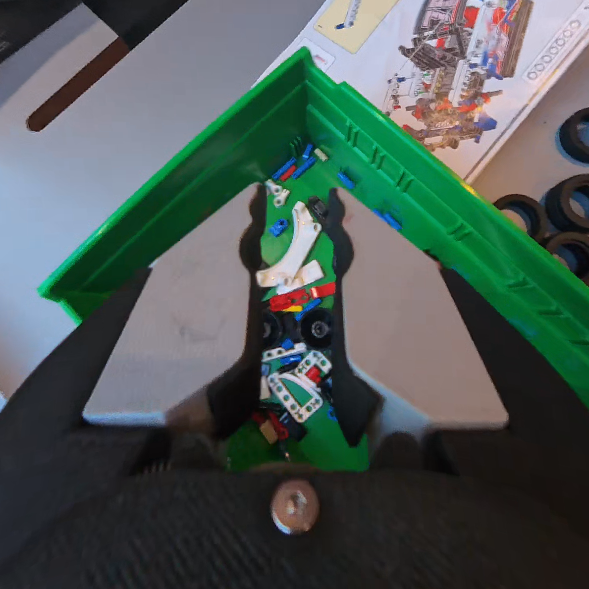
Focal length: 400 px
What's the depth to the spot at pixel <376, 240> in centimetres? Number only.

10.2

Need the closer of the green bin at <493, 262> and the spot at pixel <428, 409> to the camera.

spot at pixel <428, 409>

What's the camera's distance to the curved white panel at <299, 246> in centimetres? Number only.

31.0

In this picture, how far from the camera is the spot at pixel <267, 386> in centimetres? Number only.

30.8

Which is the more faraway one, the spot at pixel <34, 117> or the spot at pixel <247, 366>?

spot at pixel <34, 117>

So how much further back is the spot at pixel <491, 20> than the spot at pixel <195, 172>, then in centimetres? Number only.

4.3

